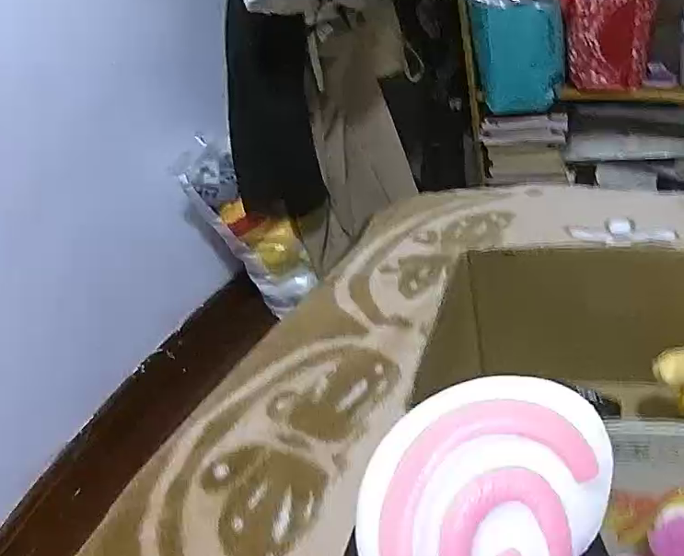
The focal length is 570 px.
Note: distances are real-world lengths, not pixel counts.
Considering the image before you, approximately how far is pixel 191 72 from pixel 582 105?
0.91 meters

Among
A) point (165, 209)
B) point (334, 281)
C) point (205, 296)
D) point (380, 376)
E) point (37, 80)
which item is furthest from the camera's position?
point (205, 296)

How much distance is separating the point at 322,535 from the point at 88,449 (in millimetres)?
980

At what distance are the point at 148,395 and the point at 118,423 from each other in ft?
0.35

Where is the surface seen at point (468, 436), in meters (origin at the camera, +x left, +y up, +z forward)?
(-0.022, -0.028, 0.095)

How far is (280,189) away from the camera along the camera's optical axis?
4.080 ft

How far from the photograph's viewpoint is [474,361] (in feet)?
1.20

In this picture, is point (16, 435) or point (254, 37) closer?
point (16, 435)

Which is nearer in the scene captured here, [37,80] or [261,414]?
[261,414]

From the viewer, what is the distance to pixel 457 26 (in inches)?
47.74

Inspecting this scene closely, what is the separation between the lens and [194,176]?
4.041 ft

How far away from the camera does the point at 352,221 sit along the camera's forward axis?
4.469 feet

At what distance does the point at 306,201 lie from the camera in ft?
4.19

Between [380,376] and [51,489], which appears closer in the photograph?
[380,376]

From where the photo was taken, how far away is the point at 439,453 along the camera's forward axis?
9.5 centimetres

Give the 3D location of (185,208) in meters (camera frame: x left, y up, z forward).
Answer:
(0.381, 0.175, 1.335)

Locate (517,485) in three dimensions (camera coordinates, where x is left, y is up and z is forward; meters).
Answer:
(-0.029, -0.035, 0.089)

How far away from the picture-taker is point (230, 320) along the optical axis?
1469 millimetres

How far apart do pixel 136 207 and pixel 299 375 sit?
0.90 meters

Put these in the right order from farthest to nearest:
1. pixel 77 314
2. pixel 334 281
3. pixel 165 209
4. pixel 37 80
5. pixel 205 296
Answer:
pixel 205 296 → pixel 165 209 → pixel 77 314 → pixel 37 80 → pixel 334 281

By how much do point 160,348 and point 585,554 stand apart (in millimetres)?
1321

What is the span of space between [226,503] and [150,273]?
0.98 metres

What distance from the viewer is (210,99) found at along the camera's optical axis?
4.385ft
